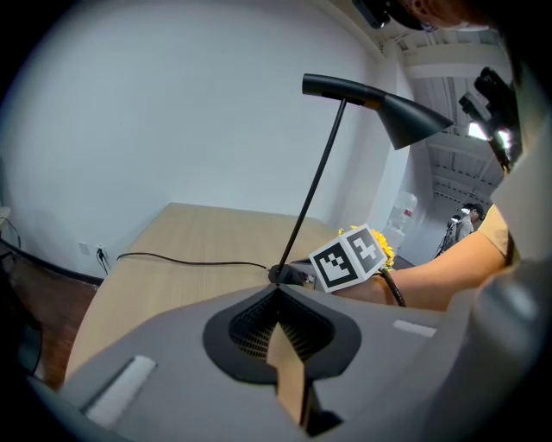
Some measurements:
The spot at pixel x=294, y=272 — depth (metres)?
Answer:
approx. 0.297 m
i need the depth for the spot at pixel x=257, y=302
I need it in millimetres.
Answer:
approx. 77 mm
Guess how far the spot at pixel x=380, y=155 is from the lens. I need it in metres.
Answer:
approx. 0.796 m
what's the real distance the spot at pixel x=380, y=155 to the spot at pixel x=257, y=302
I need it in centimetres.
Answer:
approx. 122.3 cm
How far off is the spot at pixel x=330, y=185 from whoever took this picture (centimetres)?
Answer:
approx. 92.5 cm
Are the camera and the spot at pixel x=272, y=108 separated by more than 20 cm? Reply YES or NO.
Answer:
YES
